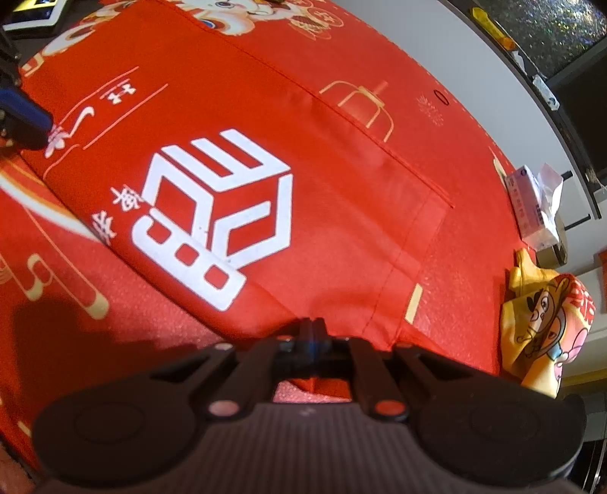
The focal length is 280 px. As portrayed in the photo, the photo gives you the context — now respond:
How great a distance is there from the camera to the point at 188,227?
0.415 feet

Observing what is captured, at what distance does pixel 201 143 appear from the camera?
5.79 inches

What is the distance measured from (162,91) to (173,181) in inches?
2.82

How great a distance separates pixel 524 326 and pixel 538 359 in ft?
0.12

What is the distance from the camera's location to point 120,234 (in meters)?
0.11

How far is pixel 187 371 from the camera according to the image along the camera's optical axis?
73mm

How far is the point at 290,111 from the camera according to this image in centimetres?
19.3

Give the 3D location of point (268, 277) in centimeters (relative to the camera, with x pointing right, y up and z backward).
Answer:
(-1.9, -0.9, -14.0)

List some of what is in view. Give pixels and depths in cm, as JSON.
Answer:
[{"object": "white cube logo", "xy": [216, 216], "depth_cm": 13.7}]

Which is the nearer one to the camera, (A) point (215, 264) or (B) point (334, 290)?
(A) point (215, 264)

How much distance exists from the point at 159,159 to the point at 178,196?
24 mm

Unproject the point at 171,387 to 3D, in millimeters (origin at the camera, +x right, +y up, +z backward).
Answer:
(-35, -33, -61)

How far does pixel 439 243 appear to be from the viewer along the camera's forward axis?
22.5 cm

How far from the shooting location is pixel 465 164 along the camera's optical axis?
325 mm

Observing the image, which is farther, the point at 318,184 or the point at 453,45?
the point at 453,45

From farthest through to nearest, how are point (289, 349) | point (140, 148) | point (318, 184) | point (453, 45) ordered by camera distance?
point (453, 45), point (318, 184), point (140, 148), point (289, 349)

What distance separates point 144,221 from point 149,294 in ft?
0.11

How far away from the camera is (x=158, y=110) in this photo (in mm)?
131
